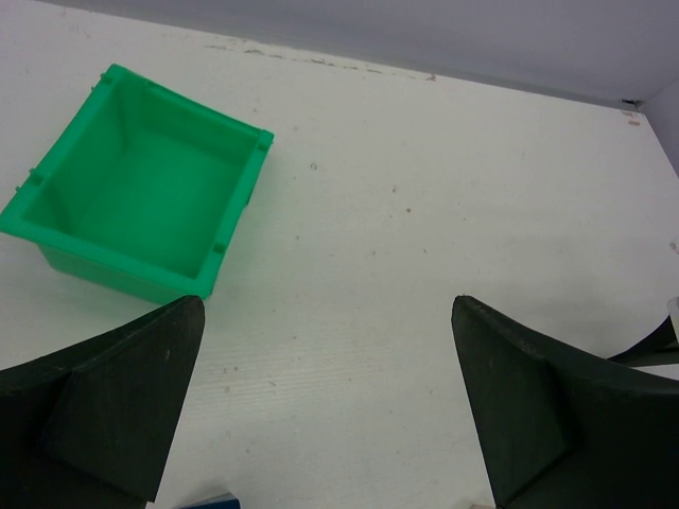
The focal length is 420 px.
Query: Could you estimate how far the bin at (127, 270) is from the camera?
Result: around 0.242m
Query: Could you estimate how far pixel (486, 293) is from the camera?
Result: around 0.437m
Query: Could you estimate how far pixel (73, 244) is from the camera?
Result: around 0.237m
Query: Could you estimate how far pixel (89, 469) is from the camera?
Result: around 0.084m
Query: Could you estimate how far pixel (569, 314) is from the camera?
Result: around 0.468m
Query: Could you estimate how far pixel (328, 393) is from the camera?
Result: around 0.334m
